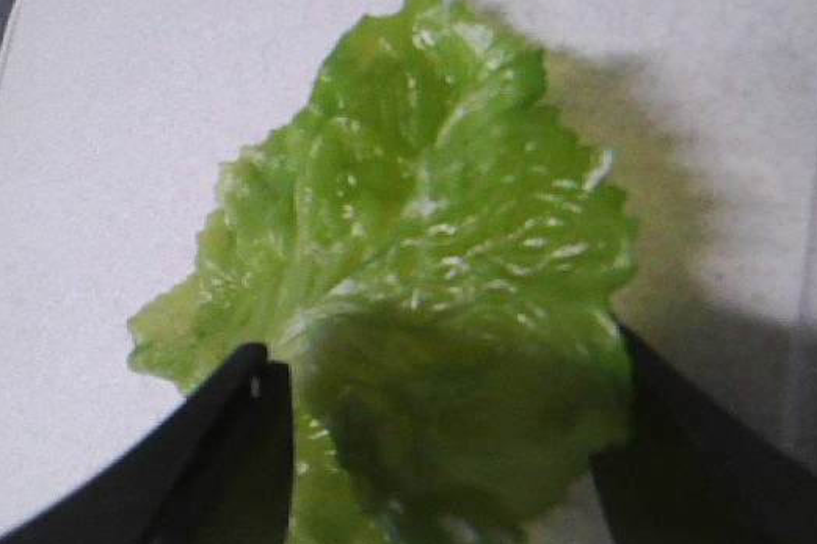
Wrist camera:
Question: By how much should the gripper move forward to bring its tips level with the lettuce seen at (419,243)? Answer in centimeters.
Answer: 1.8 cm

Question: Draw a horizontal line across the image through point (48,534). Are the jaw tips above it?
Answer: yes

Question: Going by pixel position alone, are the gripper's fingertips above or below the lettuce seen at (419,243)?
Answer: below

